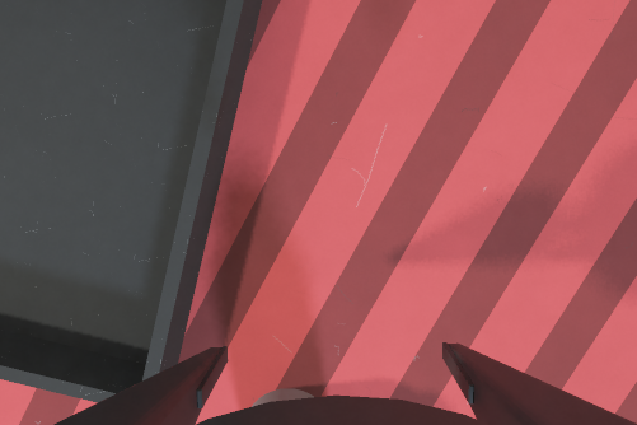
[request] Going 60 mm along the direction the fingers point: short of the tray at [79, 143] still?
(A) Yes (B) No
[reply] (A)
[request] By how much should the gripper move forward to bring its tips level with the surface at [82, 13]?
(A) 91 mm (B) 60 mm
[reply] (A)
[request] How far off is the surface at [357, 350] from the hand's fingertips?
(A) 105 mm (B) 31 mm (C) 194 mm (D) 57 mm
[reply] (A)
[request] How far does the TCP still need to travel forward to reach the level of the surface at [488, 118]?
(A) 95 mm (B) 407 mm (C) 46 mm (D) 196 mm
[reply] (A)
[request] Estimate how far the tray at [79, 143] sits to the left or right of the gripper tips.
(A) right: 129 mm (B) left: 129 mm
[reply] (B)
